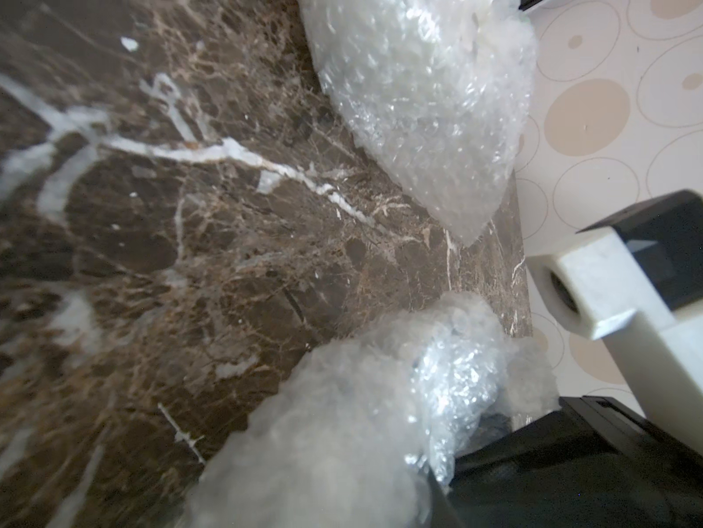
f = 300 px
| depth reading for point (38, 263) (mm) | 70 |
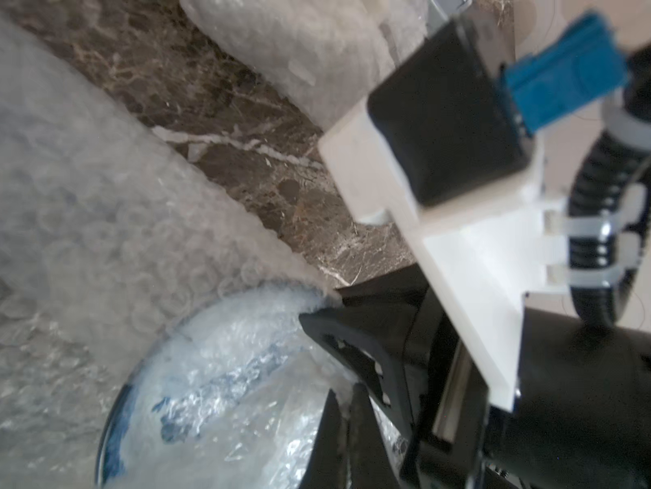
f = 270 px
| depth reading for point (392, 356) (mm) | 95 |
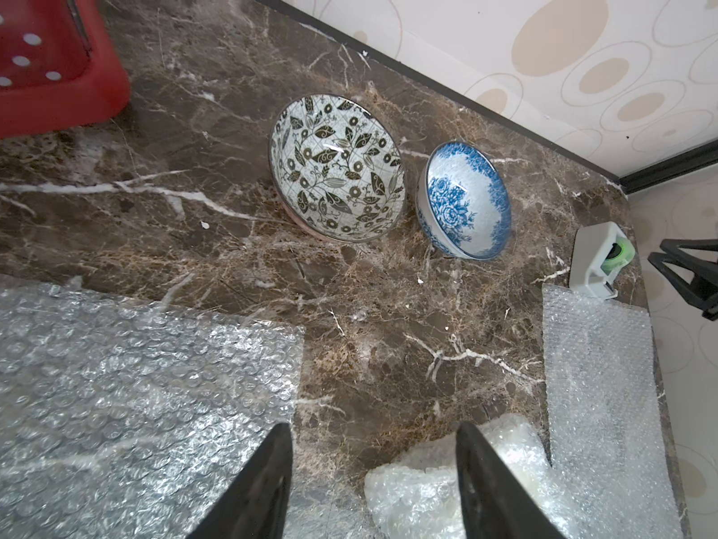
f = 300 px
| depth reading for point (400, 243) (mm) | 317 |
